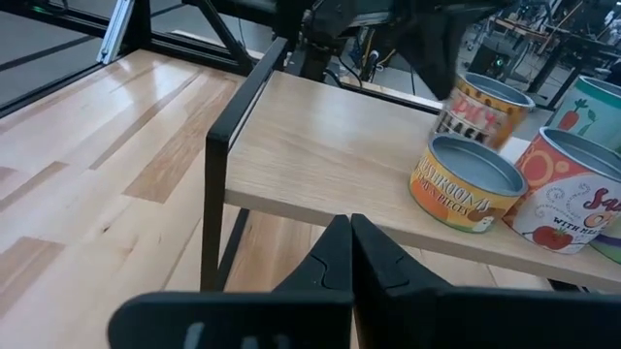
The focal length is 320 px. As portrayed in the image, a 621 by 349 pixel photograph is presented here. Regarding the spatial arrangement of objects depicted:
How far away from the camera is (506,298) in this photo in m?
0.034

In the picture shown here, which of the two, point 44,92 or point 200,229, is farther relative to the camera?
point 44,92

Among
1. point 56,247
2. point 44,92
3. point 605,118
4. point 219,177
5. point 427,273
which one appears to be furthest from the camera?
point 44,92

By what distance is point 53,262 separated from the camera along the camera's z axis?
0.885ft

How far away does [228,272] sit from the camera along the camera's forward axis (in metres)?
0.303

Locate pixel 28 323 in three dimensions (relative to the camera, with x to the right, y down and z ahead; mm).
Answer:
(-212, 109, 230)

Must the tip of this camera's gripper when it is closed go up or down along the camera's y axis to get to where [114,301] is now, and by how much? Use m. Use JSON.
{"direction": "down", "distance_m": 0.085}

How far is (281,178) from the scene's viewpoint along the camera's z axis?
0.632 feet

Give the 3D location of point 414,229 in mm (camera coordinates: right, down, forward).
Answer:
(60, 31, 186)

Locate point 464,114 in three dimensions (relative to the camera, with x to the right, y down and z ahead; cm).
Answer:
(12.3, -5.1, 25.6)

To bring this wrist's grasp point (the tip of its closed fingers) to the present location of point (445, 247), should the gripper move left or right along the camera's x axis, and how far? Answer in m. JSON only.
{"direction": "right", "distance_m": 0.070}

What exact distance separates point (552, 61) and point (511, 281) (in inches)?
177.60

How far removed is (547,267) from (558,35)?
477.7 cm

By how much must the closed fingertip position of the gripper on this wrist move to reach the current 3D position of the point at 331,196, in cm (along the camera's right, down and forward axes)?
(0.0, -0.6, 8.2)

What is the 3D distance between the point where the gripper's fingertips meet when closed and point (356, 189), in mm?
95

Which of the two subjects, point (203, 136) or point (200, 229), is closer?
point (200, 229)

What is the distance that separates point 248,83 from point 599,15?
15.813 feet

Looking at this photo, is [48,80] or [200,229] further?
[48,80]

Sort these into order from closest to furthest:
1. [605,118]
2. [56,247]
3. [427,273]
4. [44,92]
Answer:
[427,273] → [605,118] → [56,247] → [44,92]

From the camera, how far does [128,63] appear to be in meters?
0.591

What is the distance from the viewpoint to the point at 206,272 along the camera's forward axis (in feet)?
0.702

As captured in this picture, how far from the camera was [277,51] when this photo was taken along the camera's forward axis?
0.920ft

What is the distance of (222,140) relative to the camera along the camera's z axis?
0.510 feet

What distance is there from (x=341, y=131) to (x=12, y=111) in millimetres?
447

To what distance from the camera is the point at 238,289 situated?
0.293m

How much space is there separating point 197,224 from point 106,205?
9.7 cm

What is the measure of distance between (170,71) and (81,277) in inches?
18.15
